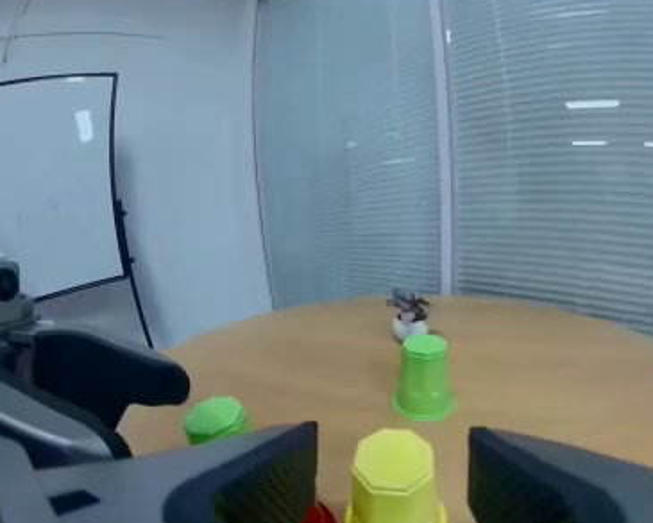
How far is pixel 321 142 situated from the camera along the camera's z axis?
1071mm

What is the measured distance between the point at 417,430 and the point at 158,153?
156.8 centimetres

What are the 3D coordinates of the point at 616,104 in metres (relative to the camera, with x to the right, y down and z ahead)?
(0.598, -0.378, 0.341)

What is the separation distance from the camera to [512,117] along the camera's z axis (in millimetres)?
539

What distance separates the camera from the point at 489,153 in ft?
1.971

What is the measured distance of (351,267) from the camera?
104.2cm

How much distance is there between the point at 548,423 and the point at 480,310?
14.55 inches

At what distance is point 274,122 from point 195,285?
90.1 centimetres

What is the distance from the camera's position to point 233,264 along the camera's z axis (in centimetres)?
147.9

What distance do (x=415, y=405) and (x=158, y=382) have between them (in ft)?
0.772

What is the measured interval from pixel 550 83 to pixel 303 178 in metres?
0.957

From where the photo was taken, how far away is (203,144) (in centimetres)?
136.4

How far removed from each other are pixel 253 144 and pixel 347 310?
3.992ft

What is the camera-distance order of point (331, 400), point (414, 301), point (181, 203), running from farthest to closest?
point (181, 203) > point (414, 301) > point (331, 400)

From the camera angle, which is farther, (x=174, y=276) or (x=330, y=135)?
(x=174, y=276)

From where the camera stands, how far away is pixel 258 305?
5.086ft

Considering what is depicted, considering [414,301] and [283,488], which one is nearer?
[283,488]

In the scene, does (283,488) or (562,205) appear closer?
(283,488)

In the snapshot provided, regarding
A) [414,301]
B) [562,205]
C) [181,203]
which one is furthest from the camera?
[181,203]

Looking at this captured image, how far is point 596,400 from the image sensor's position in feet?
0.630

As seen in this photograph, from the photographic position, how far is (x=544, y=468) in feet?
0.143

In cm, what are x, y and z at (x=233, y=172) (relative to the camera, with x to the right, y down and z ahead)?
(-50.1, -47.0, 144.2)

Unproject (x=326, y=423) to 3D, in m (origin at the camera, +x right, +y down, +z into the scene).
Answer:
(-0.006, 0.177, 0.269)
